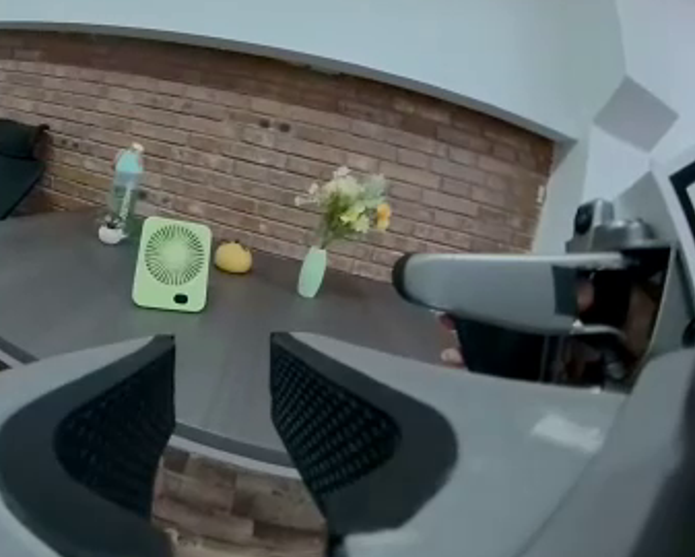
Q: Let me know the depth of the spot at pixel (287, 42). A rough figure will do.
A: 76 cm.
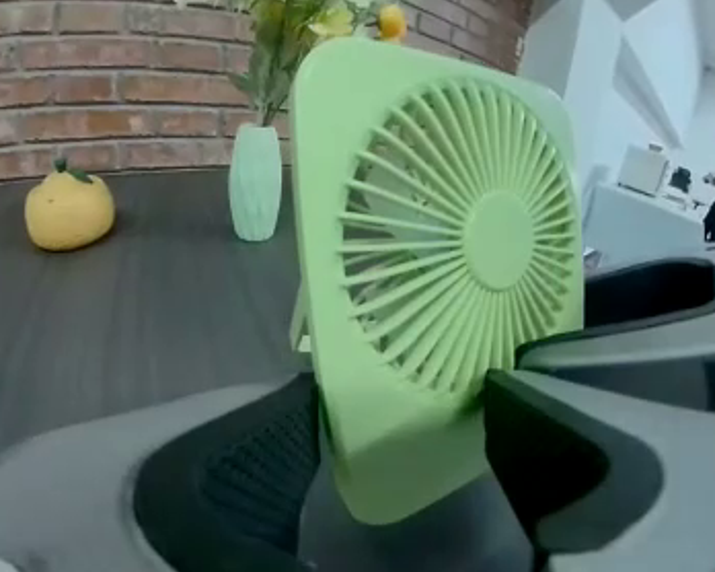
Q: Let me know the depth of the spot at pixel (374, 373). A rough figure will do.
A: 9 cm.
